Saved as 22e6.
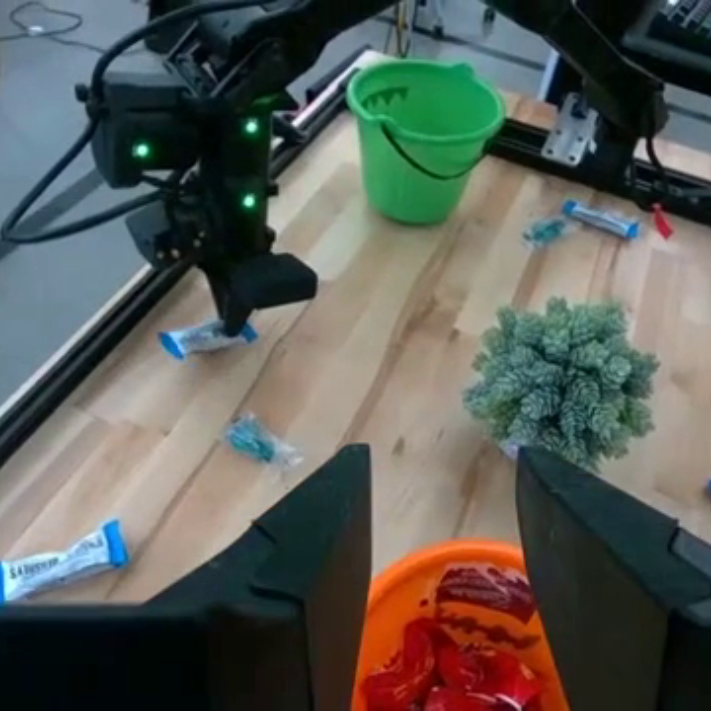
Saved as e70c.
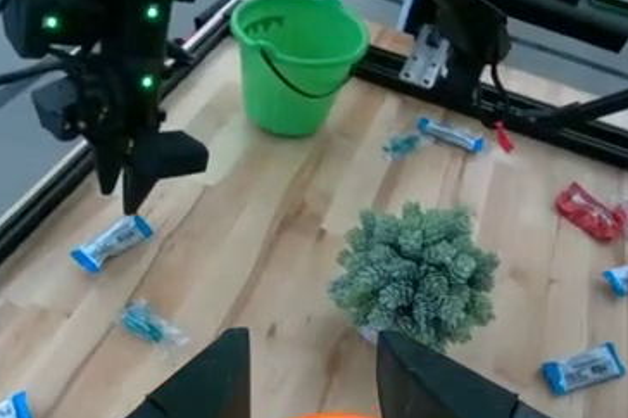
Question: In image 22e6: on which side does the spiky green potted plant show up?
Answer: Right.

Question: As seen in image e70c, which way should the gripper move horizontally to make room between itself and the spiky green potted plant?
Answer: Left.

